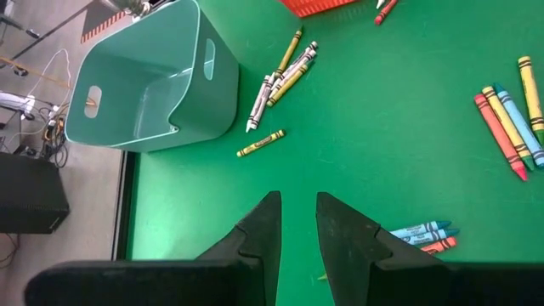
> Turn this photo 90° to the right: does the yellowish crayon seen at column 276, row 135 end up below or above the orange crayon seen at column 497, row 131? Format: JSON
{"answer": "above"}
> If the image were flipped left-to-right, on which side of the orange crayon seen at column 497, row 131 would the yellowish crayon seen at column 276, row 135 be, left or right? Format: JSON
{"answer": "right"}
